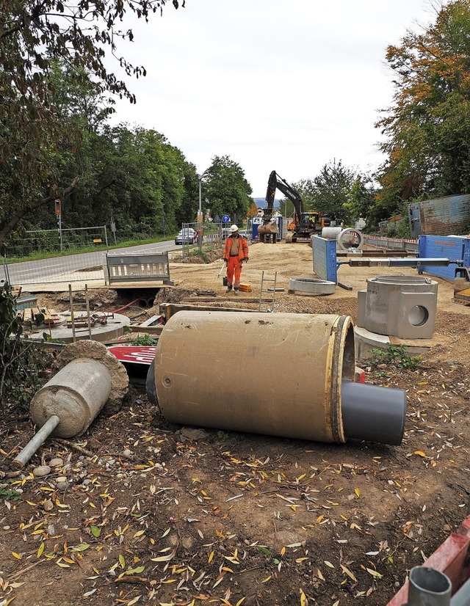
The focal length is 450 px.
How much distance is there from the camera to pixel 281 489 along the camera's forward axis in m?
3.32

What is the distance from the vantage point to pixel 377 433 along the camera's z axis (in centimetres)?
362

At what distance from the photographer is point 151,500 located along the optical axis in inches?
128

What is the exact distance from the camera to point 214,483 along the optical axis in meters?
3.44

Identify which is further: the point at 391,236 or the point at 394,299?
the point at 391,236

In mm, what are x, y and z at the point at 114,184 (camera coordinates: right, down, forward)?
(-11891, -11746, 44500)

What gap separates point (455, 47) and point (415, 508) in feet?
104

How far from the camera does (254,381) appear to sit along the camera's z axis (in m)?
3.60

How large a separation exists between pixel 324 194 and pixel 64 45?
48361mm

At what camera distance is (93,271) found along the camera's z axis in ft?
56.6

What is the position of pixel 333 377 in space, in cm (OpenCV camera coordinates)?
(75, 57, 346)

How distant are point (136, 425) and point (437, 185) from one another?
27.9 m

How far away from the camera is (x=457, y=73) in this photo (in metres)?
26.6

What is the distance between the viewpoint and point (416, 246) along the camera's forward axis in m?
19.6

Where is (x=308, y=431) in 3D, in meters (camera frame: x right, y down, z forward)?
(0.58, 1.03, 3.60)

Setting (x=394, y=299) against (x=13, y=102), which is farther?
(x=394, y=299)

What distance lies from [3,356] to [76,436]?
1249 millimetres

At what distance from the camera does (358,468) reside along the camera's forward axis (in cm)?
355

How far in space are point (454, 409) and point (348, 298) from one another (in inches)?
271

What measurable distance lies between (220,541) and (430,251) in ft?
45.6

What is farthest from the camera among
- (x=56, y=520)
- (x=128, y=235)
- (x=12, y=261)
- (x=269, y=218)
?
(x=128, y=235)

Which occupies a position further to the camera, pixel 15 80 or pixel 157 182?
pixel 157 182

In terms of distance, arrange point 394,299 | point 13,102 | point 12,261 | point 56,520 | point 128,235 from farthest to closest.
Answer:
point 128,235 → point 12,261 → point 394,299 → point 13,102 → point 56,520
